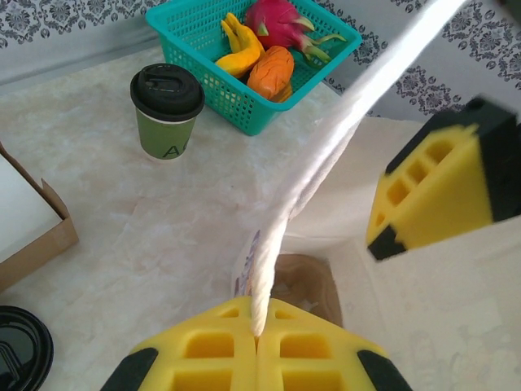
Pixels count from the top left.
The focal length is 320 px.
longest extent of the cup	12.1 centimeters.
far object the cardboard box vs the paper bag	The cardboard box.
true distance the paper bag at <440, 303> to the cardboard box at <62, 236>	36.4 centimeters.
the cup z-depth	37.1 centimeters.
width of the cup	8.3 centimeters.
